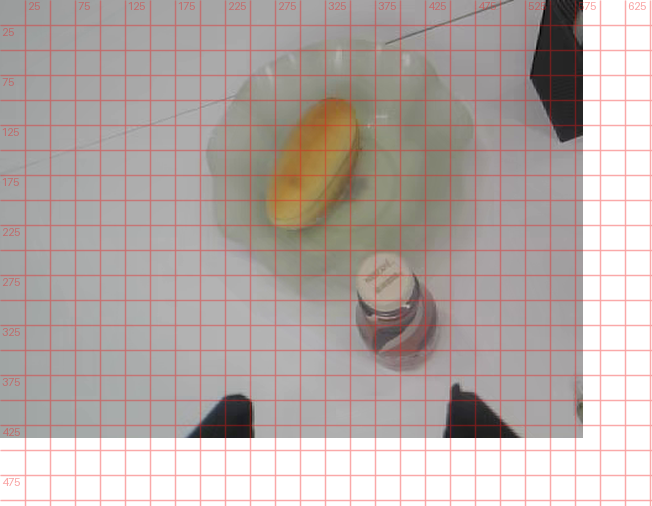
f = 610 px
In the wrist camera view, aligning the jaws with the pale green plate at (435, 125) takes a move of 7.7 cm right and 0.8 cm up.
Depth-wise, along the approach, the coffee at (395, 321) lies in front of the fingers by 23.0 cm.
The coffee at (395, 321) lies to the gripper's right.
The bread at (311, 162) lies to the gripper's left.
